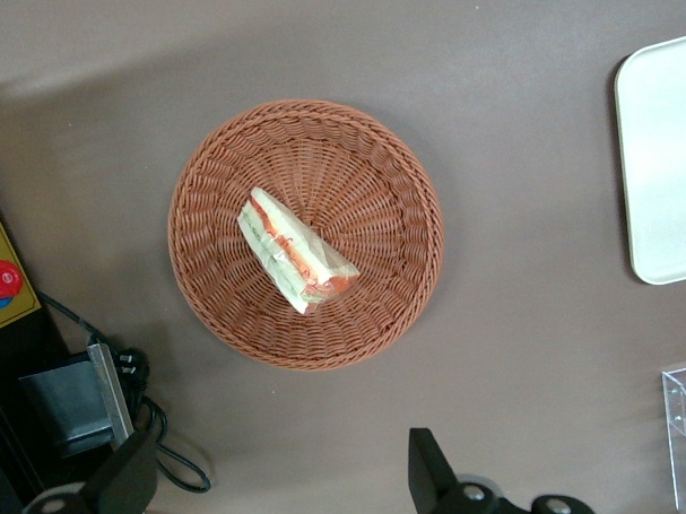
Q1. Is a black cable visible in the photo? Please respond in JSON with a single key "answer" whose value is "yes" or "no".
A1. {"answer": "yes"}

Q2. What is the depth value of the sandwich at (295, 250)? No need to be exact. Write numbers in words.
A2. sixteen inches

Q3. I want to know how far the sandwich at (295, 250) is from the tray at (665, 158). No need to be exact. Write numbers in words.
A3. seventeen inches

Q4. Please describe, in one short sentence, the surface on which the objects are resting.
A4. The objects are resting on a plain, smooth grey surface.

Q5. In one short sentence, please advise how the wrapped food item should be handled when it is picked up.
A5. It should be gripped gently around its middle so that it is not crushed.

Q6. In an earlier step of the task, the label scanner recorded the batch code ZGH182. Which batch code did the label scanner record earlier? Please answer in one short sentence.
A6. The label scanner recorded the batch code ZGH182.

